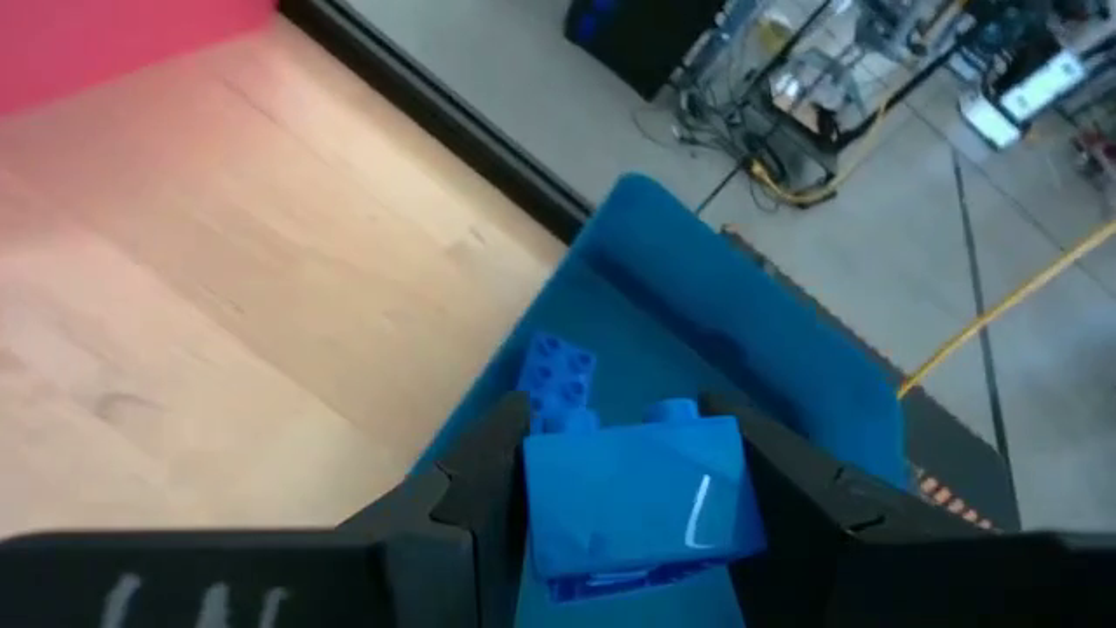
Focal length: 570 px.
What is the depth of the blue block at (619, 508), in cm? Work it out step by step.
True size ≈ 3.1 cm
Opposite edges: (531, 521), (752, 489)
Apparent size = √((752 − 531)² + (521 − 489)²) = 223 px
Distance from the camera = focal length × true size ÷ apparent size = 570 × 3.1 ÷ 223 = 7.9 cm
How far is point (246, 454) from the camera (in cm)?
18.5
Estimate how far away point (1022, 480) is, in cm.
218.5
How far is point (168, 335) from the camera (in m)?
0.19
